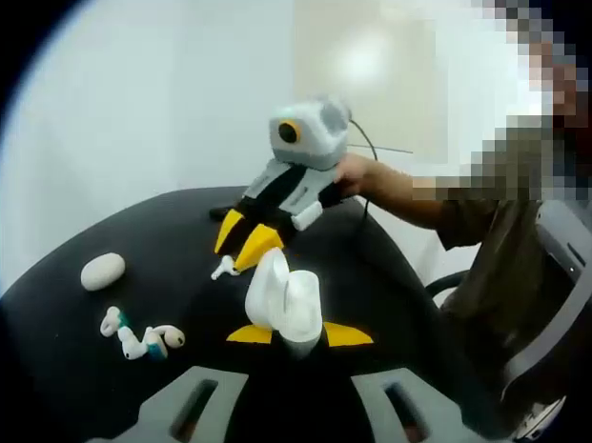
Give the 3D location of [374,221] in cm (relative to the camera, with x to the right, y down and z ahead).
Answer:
(13.6, -0.1, 33.5)

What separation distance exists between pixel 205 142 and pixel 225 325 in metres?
0.771

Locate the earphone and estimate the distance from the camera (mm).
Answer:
(224,270), 180 mm

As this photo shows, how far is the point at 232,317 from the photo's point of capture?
0.129m

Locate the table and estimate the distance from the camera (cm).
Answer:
(161, 234), 27.6 cm

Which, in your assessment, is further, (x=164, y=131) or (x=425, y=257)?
(x=425, y=257)

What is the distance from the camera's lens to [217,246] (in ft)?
0.619

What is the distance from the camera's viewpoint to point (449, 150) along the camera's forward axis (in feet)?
2.067

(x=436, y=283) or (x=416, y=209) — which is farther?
(x=436, y=283)

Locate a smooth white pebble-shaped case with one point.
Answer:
(103, 270)

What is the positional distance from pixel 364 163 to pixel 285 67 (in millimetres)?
623

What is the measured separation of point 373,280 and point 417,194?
15.9 cm

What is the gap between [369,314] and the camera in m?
0.130

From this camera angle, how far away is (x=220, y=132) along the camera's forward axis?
27.33 inches

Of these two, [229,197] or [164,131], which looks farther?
[164,131]

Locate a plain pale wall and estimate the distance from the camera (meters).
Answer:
[161,90], 0.548 meters

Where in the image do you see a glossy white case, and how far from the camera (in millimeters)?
[284, 303], 101 millimeters

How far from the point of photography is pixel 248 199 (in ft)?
0.691

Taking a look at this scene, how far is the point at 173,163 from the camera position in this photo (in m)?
0.737

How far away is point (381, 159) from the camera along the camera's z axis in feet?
2.258

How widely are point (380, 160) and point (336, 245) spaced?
0.582 m

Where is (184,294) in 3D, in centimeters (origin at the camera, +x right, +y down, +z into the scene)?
(-9.8, 6.3, 14.8)
